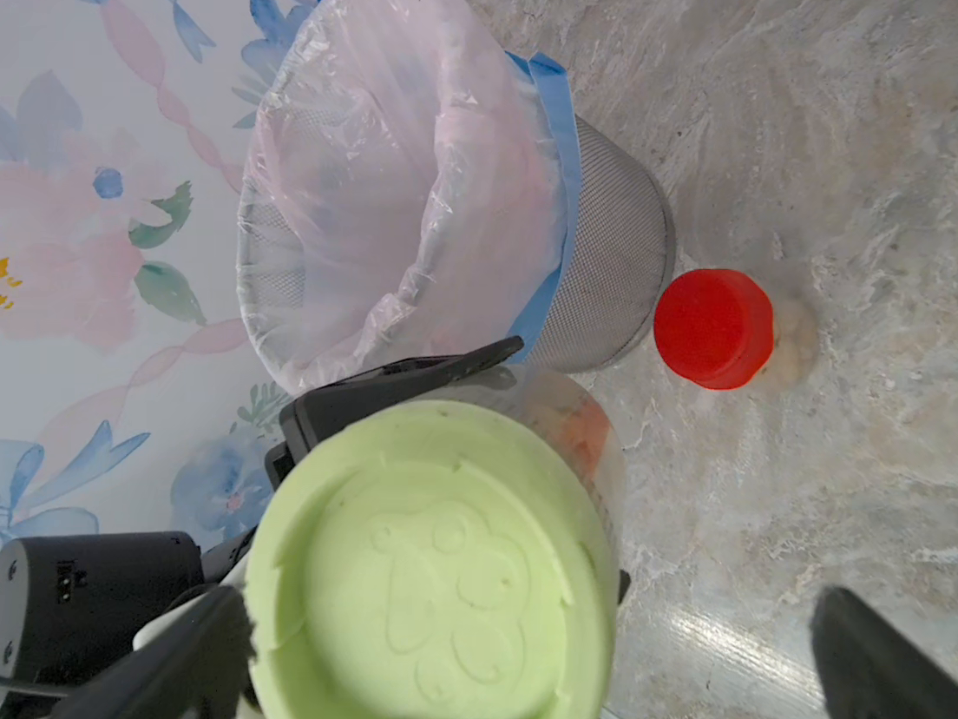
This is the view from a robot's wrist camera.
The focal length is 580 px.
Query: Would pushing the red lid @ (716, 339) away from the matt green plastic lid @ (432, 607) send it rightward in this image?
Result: yes
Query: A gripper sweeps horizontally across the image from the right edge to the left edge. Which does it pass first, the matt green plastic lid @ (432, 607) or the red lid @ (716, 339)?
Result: the red lid
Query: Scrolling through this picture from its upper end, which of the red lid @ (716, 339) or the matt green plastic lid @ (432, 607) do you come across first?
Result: the red lid
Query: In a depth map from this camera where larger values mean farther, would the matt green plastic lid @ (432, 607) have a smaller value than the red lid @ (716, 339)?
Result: yes
